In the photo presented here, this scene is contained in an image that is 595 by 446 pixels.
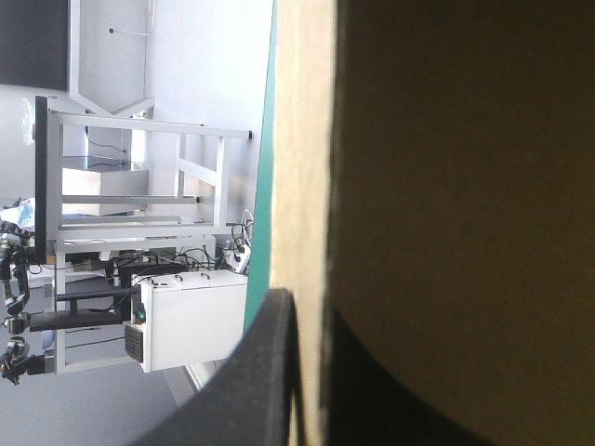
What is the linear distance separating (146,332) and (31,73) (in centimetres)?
212.9

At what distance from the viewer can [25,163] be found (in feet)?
10.728

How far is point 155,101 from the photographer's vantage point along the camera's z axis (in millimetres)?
3632

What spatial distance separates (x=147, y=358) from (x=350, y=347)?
2419 mm

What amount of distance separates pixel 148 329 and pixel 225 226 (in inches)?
25.01

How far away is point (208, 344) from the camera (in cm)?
240.7

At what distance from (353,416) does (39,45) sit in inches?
149.13

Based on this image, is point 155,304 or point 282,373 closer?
point 282,373

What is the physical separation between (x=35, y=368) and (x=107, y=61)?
221.7 cm

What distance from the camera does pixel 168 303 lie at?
7.468ft

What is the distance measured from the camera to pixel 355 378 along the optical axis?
0.248 ft

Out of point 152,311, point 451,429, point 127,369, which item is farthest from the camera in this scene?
point 127,369

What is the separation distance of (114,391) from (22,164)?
1.684 meters

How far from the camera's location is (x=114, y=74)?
11.602 feet

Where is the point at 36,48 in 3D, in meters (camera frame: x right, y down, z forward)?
(-1.780, -1.051, 3.219)

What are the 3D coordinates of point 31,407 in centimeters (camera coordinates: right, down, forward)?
(-154.9, 122.6, 273.8)

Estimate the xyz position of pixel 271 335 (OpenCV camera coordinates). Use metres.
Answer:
(-0.005, 0.027, 0.091)

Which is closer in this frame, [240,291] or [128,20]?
[240,291]

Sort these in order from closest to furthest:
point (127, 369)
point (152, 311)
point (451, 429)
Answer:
point (451, 429), point (152, 311), point (127, 369)

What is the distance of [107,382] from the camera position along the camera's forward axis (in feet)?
9.776

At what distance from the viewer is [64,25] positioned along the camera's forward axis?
10.713 feet

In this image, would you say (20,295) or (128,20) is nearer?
(20,295)

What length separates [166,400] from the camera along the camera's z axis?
299.9 centimetres
